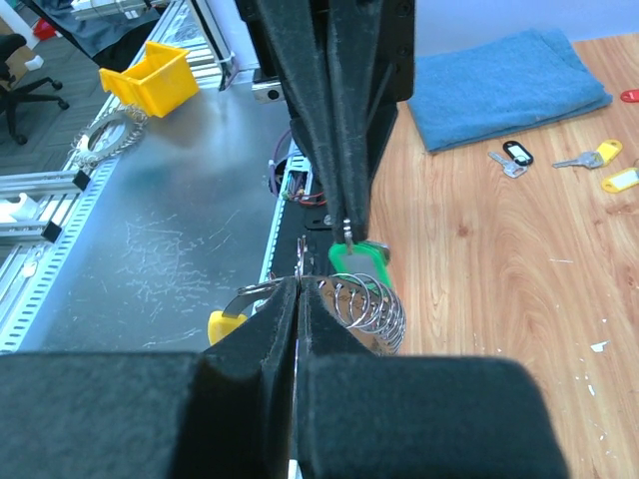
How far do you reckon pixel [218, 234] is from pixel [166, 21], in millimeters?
around 757 mm

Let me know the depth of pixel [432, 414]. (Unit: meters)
around 0.03 m

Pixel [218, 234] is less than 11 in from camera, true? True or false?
false

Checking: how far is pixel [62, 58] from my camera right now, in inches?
around 124 in

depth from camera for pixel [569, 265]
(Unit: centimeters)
around 41 cm

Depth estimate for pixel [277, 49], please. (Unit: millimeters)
around 134 mm

